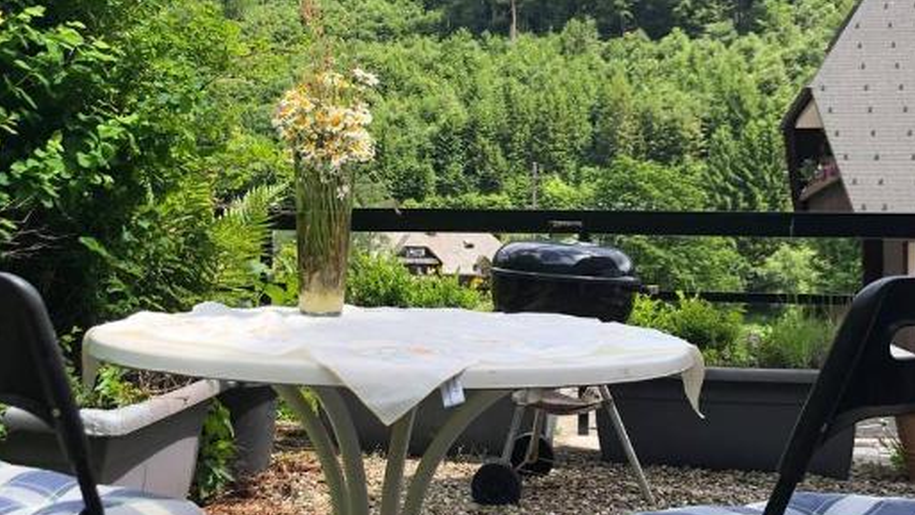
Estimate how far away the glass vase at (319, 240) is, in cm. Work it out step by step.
Opposite edges: (323, 168), (323, 315)
Actual size ≈ 27.7 cm
Size in the image = 315 − 168 = 147 px
Focal length ≈ 1160 px
Distance from the camera = focal length × actual size / size in the image = 1160 × 27.7 / 147 = 218.6 cm
